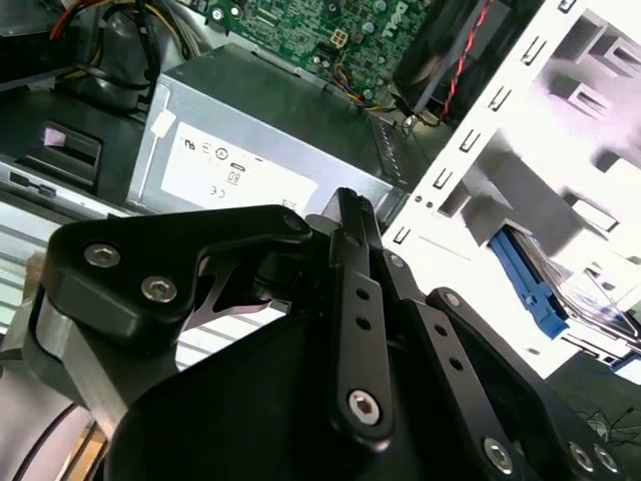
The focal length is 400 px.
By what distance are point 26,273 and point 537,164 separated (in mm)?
552

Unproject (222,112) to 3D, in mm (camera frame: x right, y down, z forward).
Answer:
(-49, -63, 199)

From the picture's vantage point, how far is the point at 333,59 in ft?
1.02

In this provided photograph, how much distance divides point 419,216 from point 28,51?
281 millimetres

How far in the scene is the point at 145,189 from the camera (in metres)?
0.22

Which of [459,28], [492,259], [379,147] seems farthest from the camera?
[492,259]

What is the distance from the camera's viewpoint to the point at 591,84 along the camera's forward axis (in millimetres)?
324

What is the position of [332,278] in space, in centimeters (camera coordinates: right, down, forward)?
(0.3, 1.0, 9.8)

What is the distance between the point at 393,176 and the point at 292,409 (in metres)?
0.18

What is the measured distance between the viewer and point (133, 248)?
0.263ft

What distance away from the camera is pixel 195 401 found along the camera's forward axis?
61mm

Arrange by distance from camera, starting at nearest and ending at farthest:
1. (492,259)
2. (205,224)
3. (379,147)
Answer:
(205,224) < (379,147) < (492,259)

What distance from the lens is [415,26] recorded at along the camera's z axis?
298 mm

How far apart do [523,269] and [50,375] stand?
1.052 feet

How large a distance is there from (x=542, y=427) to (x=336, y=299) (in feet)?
0.17

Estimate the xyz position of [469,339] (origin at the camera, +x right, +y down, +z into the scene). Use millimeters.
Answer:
(40, 27, 107)

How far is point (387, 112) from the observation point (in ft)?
1.05

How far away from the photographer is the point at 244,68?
26.9cm

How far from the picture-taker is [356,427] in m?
0.06

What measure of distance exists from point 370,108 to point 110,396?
0.29 metres

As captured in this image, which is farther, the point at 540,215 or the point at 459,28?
the point at 540,215

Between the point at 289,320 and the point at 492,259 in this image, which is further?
the point at 492,259

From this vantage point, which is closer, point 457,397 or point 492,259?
point 457,397
